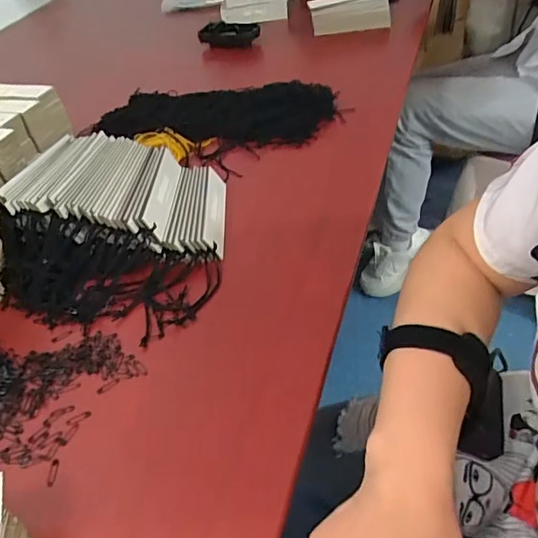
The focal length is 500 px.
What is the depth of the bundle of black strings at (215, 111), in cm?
67.3
